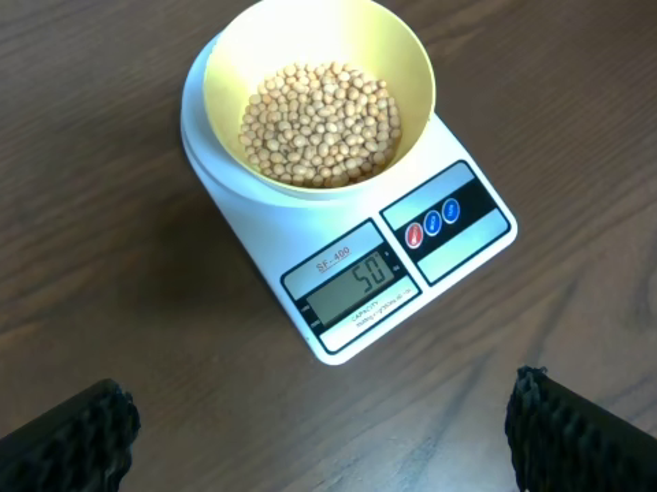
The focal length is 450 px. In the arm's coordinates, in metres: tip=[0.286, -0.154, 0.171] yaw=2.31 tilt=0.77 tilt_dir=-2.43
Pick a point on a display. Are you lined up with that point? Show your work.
Display: pixel (356, 284)
Where the gripper would land if it went straight down: (311, 395)
Gap right in the picture ≈ 0.026 m
Gap up in the picture ≈ 0.063 m
Picture right, in the arm's axes = (cos(yaw), sin(yaw)) = (cos(2.31), sin(2.31)) = (-0.674, 0.739)
Picture up, in the arm's axes = (-sin(yaw), cos(yaw)) = (-0.739, -0.674)
Move = gap right × picture right + gap up × picture up = 0.026 × (-0.674, 0.739) + 0.063 × (-0.739, -0.674) = (-0.064, -0.023) m
Goal = tip + move = (0.286, -0.154) + (-0.064, -0.023) = (0.222, -0.177) m
Length of the move = √((-0.064)² + (-0.023)²) = 0.068 m
Lined up (within 0.02 m)? 0.068 ≥ 0.02, so no
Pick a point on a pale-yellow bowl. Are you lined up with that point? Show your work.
Pale-yellow bowl: pixel (286, 32)
Where the gripper would land if it went straight down: (311, 395)
Gap right in the picture ≈ -0.018 m
Gap up in the picture ≈ 0.202 m
Picture right, in the arm's axes = (cos(yaw), sin(yaw)) = (cos(2.31), sin(2.31)) = (-0.674, 0.739)
Picture up, in the arm's axes = (-sin(yaw), cos(yaw)) = (-0.739, -0.674)
Move = gap right × picture right + gap up × picture up = -0.018 × (-0.674, 0.739) + 0.202 × (-0.739, -0.674) = (-0.137, -0.149) m
Goal = tip + move = (0.286, -0.154) + (-0.137, -0.149) = (0.149, -0.303) m
Length of the move = √((-0.137)² + (-0.149)²) = 0.202 m
Lined up (within 0.02 m)? 0.202 ≥ 0.02, so no
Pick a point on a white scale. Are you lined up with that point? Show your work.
White scale: pixel (360, 254)
Where the gripper would land if it went straight down: (311, 395)
Gap right in the picture ≈ 0.028 m
Gap up in the picture ≈ 0.081 m
Picture right, in the arm's axes = (cos(yaw), sin(yaw)) = (cos(2.31), sin(2.31)) = (-0.674, 0.739)
Picture up, in the arm's axes = (-sin(yaw), cos(yaw)) = (-0.739, -0.674)
Move = gap right × picture right + gap up × picture up = 0.028 × (-0.674, 0.739) + 0.081 × (-0.739, -0.674) = (-0.079, -0.034) m
Goal = tip + move = (0.286, -0.154) + (-0.079, -0.034) = (0.207, -0.188) m
Length of the move = √((-0.079)² + (-0.034)²) = 0.086 m
Lined up (within 0.02 m)? 0.086 ≥ 0.02, so no
